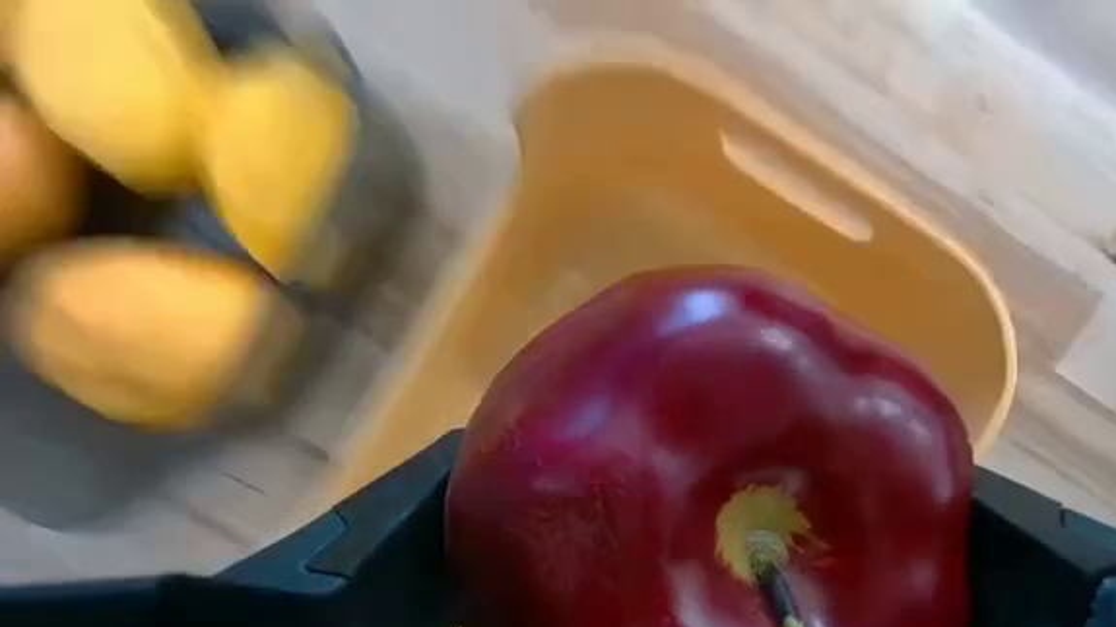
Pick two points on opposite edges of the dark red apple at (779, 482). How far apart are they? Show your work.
Actual size ≈ 6.2 cm
Edges: (449, 482), (971, 482)
Size in pixels = 971 − 449 = 522 px
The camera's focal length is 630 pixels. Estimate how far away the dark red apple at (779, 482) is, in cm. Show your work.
Distance from the camera = focal length × actual size / size in pixels = 630 × 6.2 / 522 = 7.5 cm
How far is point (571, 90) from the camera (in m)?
0.152
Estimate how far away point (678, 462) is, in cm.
6.6
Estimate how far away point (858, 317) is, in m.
0.201
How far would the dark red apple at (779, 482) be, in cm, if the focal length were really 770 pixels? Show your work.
Distance from the camera = focal length × actual size / size in pixels = 770 × 6.2 / 522 = 9.1 cm
